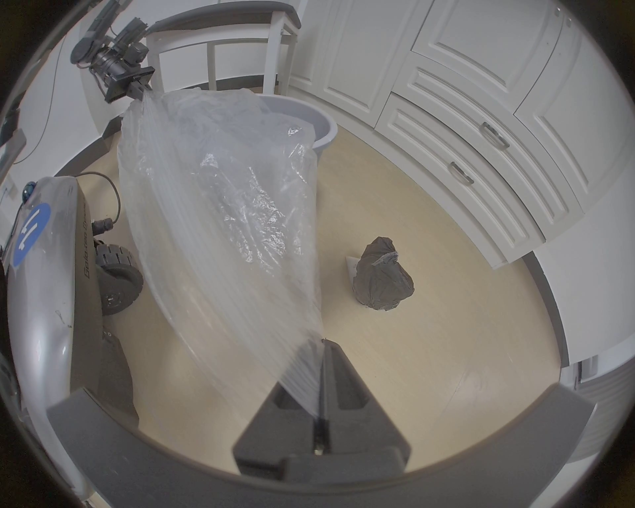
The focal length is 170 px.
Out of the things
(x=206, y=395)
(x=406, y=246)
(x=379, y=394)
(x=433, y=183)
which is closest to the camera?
(x=206, y=395)

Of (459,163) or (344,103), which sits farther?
(344,103)

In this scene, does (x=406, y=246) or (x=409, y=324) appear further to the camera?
(x=406, y=246)

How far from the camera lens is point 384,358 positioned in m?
0.305

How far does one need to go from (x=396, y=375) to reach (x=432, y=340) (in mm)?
133

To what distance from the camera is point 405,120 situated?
51.3 cm

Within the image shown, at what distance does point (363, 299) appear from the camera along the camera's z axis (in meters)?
0.287

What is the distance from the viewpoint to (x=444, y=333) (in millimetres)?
356

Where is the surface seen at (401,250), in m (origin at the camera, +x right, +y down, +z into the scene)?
(0.228, -0.011, 0.443)

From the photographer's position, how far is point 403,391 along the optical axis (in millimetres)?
277

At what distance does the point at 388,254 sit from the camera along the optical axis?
225mm

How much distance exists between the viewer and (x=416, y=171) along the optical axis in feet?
2.014

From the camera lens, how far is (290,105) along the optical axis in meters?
0.245

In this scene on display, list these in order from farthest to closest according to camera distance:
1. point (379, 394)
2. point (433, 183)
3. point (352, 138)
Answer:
point (352, 138), point (433, 183), point (379, 394)

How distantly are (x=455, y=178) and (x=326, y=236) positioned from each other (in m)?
0.554

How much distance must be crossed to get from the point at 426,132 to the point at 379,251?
23.42 inches

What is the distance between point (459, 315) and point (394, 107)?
2.515ft

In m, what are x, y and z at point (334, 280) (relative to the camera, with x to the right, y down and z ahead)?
(0.035, 0.055, 0.361)

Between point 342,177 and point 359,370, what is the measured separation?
0.537 meters

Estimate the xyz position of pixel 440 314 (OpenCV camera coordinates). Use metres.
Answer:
(0.320, 0.157, 0.380)

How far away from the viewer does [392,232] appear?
466 mm

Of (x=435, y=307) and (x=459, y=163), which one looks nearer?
(x=435, y=307)

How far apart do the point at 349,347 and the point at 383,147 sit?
0.786 m
